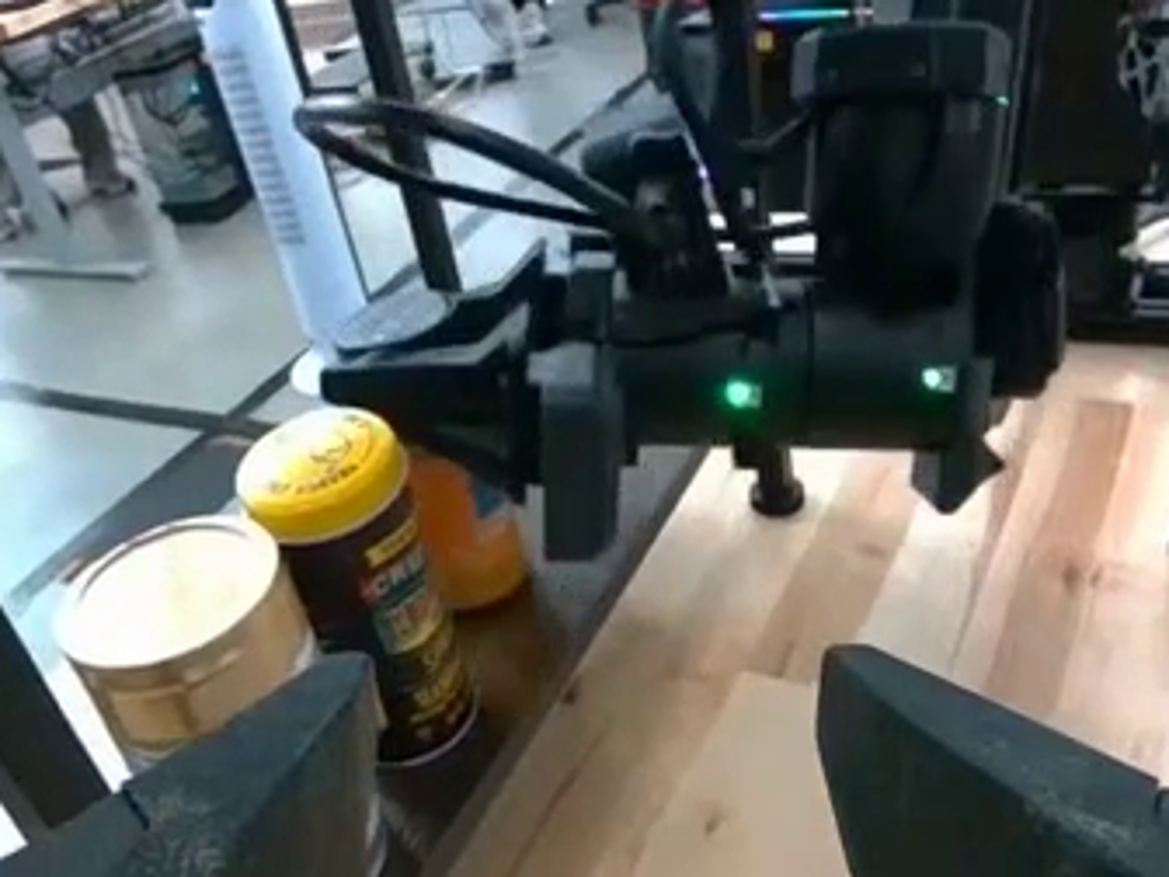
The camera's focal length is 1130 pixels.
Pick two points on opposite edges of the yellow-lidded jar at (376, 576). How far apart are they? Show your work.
Physical size ≈ 11.8 cm
Endpoints: (293, 423), (462, 735)
Size in the image = √((462 - 293)² + (735 - 423)²) = 355 px
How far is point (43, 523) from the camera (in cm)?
244.0
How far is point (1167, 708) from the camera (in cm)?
45.7
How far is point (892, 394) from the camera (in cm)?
34.9
